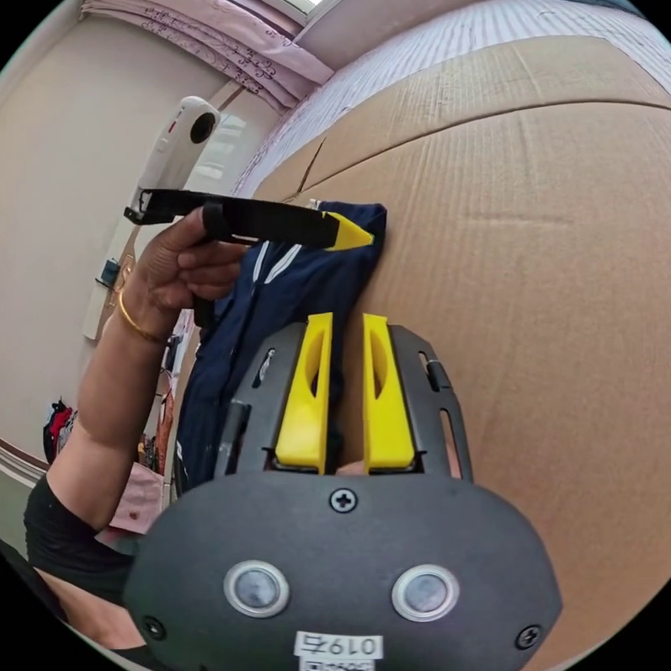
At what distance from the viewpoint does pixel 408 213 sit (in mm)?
280

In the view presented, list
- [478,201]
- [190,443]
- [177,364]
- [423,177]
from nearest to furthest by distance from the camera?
[478,201] < [423,177] < [190,443] < [177,364]

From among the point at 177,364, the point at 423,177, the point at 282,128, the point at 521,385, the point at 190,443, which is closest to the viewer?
the point at 521,385

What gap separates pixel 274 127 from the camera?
6.326 ft

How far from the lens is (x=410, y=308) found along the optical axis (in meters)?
0.241

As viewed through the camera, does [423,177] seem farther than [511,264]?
Yes

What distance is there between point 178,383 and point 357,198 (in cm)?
132.5

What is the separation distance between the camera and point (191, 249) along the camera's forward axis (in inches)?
6.39

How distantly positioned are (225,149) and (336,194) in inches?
92.72

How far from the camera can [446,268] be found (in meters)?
0.220

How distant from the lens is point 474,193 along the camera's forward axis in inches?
8.24

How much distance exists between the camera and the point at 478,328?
18.1 cm

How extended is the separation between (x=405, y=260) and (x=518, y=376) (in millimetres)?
180

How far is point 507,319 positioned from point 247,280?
2.153 feet

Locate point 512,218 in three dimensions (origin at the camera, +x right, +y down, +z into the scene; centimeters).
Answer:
(17.4, -11.2, 17.1)

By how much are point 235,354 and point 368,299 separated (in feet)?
1.210

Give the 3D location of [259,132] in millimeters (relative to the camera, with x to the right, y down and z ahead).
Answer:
(-872, -2203, 1904)

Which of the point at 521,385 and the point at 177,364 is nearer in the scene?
the point at 521,385

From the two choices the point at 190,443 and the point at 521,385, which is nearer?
the point at 521,385

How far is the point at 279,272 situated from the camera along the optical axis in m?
0.491

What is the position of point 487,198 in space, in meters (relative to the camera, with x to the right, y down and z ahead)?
(0.166, -0.148, 0.196)

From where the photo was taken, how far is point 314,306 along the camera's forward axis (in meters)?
0.337

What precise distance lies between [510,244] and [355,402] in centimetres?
23.1
